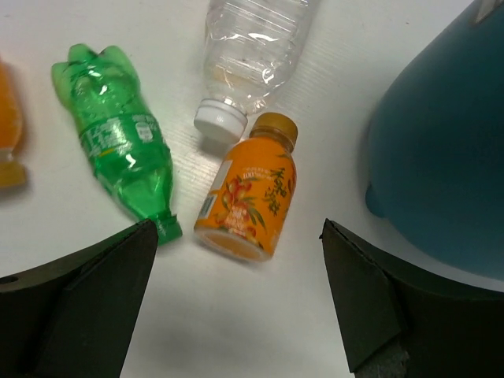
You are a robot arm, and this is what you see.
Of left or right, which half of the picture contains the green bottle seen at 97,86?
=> Left.
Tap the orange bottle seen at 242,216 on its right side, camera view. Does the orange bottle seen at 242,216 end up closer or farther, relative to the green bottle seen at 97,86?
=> Closer.
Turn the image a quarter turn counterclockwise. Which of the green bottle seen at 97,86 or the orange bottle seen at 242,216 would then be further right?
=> The orange bottle.
